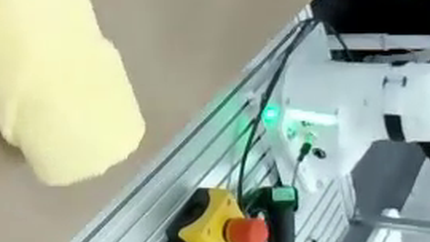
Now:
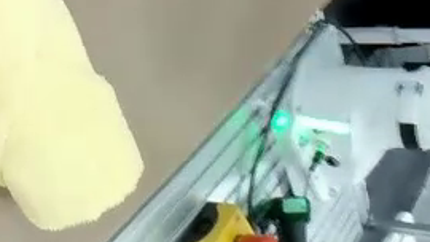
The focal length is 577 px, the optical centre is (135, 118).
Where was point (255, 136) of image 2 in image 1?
[246, 126]
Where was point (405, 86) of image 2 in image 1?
[390, 79]
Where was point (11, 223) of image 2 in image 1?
[21, 184]
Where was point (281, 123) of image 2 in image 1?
[270, 115]
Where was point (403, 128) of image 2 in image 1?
[388, 119]
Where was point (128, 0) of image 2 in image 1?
out of view
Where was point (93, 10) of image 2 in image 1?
out of view
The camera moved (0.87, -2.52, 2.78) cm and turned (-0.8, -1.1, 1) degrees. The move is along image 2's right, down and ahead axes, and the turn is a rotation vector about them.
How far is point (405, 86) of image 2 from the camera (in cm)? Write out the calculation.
Match in image 1: (390, 79)
Lens distortion: too large to triangulate
Depth ≈ 70.9 cm
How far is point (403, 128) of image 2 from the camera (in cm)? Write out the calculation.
Match in image 1: (388, 119)
Lens distortion: too large to triangulate
Depth ≈ 71.6 cm
